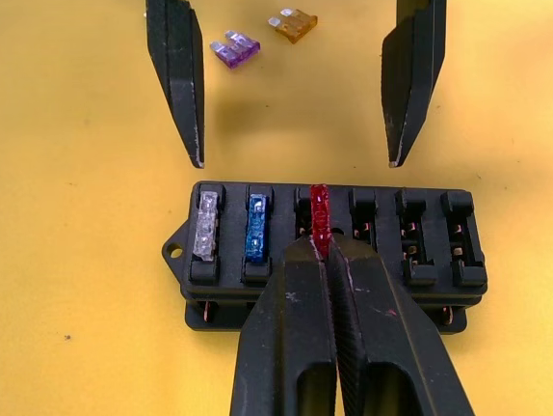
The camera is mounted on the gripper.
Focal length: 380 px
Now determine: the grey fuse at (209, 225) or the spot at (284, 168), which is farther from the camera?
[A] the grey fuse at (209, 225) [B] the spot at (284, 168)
B
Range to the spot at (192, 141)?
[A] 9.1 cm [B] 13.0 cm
B
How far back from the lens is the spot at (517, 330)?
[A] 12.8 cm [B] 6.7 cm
A
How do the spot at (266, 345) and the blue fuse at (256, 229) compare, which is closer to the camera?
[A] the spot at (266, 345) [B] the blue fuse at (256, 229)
A
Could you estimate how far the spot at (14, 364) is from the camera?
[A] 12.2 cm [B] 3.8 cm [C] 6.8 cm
A
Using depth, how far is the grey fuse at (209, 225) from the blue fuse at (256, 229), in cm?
1.4 cm
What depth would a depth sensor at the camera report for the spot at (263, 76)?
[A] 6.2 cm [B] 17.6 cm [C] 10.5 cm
B
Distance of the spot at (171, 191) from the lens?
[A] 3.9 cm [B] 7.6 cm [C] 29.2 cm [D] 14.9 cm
D
